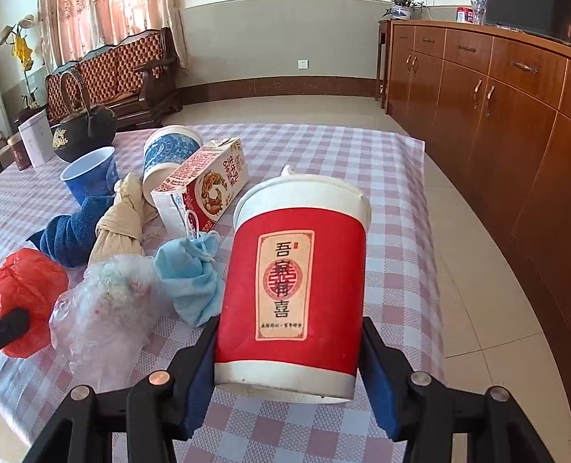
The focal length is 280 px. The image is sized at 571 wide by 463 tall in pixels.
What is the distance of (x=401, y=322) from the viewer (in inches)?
6.38

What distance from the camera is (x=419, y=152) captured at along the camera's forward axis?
0.40m

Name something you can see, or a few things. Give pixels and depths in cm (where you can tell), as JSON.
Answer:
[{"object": "clear plastic bag", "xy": [115, 305]}, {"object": "crumpled red plastic bag", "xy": [27, 287]}, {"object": "carton", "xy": [202, 191], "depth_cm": 22.8}, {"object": "balled light-blue face mask", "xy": [193, 282], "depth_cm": 16.1}, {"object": "red paper cup", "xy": [299, 278], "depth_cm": 9.2}]

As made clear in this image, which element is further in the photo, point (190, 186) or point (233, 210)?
point (233, 210)

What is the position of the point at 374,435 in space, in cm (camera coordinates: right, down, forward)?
(4.5, 10.3, 11.1)

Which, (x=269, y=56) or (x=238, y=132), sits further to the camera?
(x=269, y=56)

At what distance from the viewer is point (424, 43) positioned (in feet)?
3.81

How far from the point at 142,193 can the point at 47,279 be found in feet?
0.42

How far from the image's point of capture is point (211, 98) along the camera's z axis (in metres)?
2.41

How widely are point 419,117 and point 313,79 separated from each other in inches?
48.37

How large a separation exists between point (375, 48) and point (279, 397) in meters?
2.68

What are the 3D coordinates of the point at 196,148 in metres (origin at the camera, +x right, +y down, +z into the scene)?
(-0.097, -0.092, 0.291)

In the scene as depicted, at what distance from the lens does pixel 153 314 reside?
15.8 centimetres

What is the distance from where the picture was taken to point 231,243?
0.751ft

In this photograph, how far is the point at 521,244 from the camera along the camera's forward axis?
690mm

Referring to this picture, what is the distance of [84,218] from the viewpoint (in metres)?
0.21

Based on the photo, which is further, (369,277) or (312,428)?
(369,277)

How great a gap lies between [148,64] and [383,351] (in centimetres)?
227.7
